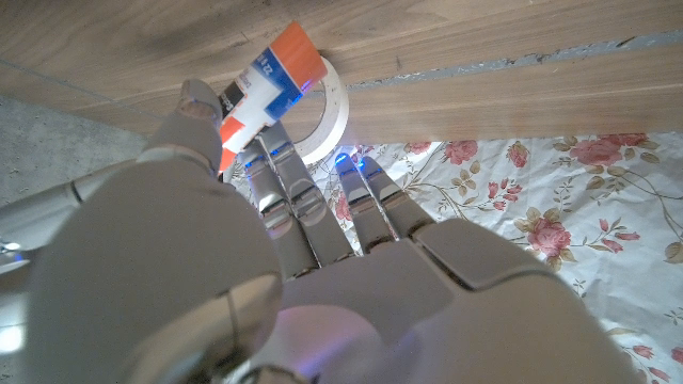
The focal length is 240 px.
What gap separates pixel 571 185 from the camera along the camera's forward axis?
1.326ft

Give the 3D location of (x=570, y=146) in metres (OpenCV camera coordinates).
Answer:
(0.409, -0.081, 0.417)

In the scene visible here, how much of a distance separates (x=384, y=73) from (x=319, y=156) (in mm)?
125

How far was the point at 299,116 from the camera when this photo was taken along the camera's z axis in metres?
0.448

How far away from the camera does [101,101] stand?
0.461 metres

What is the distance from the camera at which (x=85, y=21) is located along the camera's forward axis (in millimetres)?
247

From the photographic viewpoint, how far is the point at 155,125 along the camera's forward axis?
22.58 inches

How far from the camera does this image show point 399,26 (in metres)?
0.216

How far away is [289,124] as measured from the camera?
0.487 m

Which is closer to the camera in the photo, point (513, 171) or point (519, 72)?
point (519, 72)

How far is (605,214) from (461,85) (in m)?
0.319

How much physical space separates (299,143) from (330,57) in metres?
0.098

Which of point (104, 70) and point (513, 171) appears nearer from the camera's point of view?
point (104, 70)

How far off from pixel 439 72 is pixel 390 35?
0.083 m

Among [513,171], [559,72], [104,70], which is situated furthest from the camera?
[513,171]

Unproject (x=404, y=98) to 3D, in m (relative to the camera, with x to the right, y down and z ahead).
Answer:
(0.099, -0.130, 0.343)

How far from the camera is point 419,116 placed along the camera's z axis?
0.401 metres

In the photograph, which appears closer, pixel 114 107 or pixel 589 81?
pixel 589 81

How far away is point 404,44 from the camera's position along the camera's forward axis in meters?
0.237

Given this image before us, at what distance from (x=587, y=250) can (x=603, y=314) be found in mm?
87

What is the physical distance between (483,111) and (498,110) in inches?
0.74

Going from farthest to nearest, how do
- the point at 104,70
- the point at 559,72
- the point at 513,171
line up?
the point at 513,171 > the point at 104,70 > the point at 559,72

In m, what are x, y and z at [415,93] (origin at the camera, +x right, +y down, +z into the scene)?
(0.108, -0.130, 0.326)
